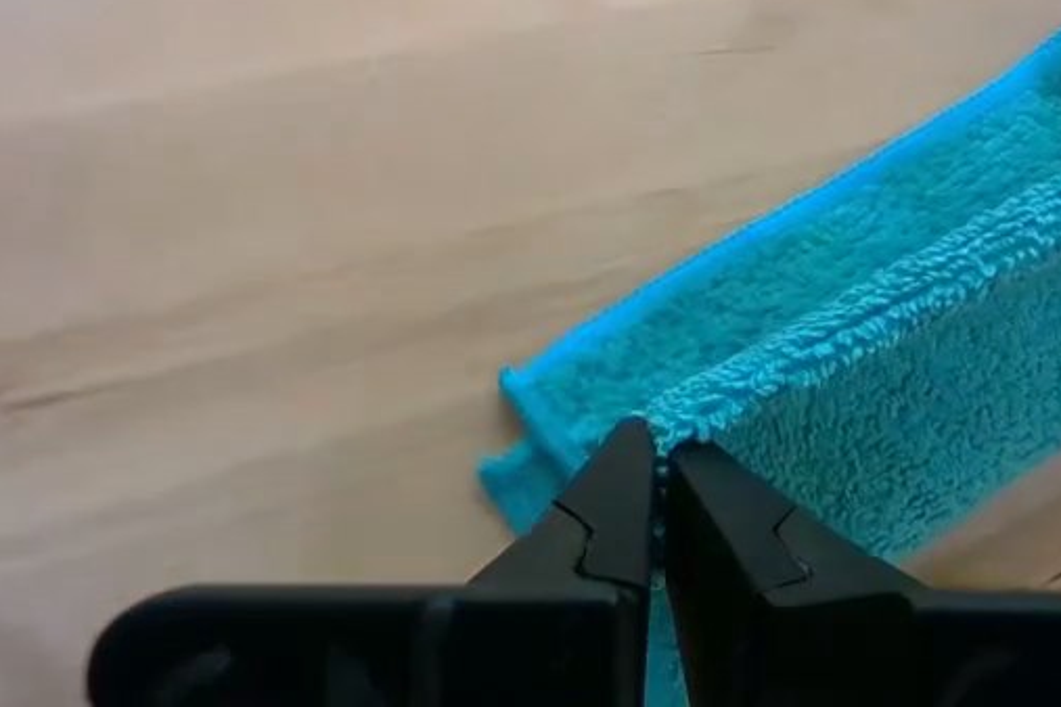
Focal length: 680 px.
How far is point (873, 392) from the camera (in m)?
0.141
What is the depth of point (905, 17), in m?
0.170
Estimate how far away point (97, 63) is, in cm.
14.6
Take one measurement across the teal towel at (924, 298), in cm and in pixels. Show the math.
Physical span ≈ 8.0 cm
Opposite edges: (845, 172), (1029, 464)
Apparent span = √((1029 - 845)² + (464 - 172)²) = 345 px
